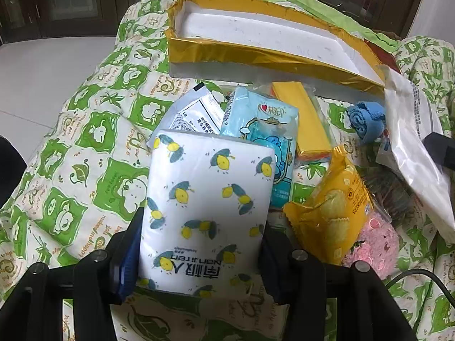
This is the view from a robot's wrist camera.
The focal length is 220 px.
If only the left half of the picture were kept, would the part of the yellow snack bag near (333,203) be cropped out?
Yes
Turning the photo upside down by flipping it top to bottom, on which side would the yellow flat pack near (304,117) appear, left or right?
Right
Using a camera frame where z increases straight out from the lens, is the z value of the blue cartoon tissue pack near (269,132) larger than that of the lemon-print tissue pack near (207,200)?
Yes
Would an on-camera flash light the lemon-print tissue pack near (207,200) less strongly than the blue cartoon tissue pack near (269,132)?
No
